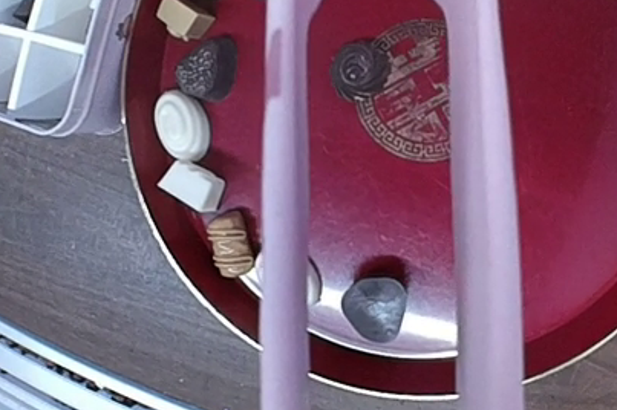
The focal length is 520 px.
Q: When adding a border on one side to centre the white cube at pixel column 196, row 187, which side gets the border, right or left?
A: left
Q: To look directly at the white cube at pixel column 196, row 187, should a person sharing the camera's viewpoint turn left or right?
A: left
